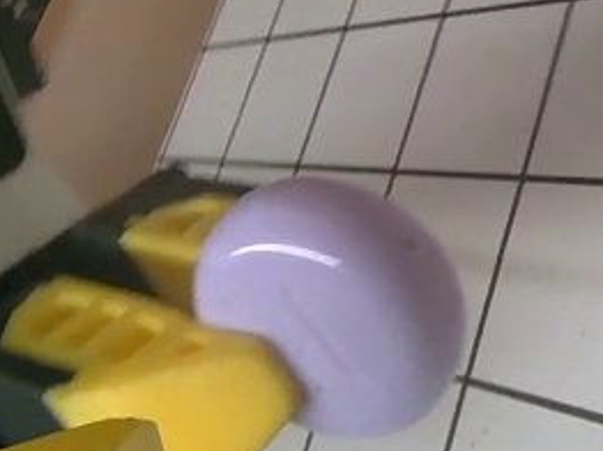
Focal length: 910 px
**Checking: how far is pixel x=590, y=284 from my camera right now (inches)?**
15.1 in.

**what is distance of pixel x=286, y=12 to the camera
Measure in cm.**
68.9 cm.

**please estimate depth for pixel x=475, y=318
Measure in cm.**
43.2 cm.

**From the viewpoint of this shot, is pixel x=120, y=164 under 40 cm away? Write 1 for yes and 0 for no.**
0

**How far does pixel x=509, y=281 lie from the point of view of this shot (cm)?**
42.2 cm.

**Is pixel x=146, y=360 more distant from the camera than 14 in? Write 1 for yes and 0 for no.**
0

